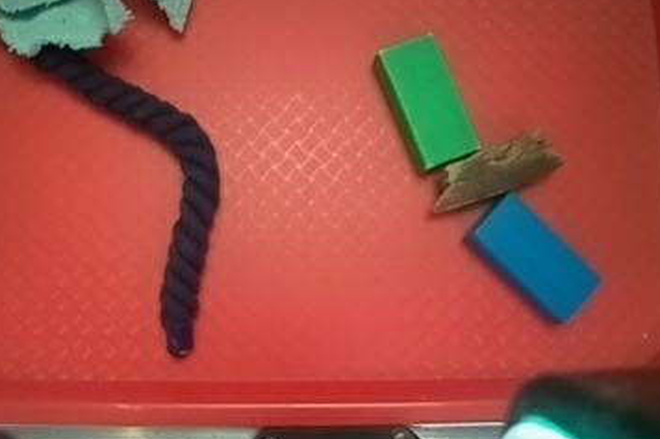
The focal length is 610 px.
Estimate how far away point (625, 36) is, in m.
0.304
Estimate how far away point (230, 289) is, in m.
0.294
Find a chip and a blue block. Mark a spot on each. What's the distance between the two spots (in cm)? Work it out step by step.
Chip: pixel (494, 173), depth ≈ 28.4 cm
Blue block: pixel (533, 258), depth ≈ 28.3 cm
Difference across the image ≈ 4.4 cm
Depth difference = 28.4 - 28.3 = 0.1 cm
Straight-line distance = sqrt(difference across the image^2 + depth difference^2) = sqrt(4.4^2 + 0.1^2) = 4.4 cm
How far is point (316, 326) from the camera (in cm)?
29.3
